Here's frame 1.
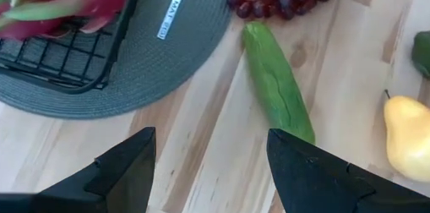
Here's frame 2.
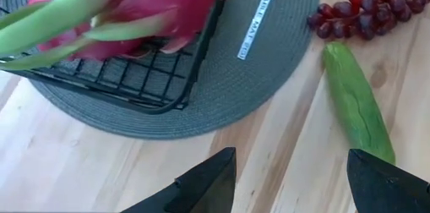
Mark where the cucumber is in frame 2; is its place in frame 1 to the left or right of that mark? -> Left
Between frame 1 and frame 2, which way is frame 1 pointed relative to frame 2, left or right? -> Right
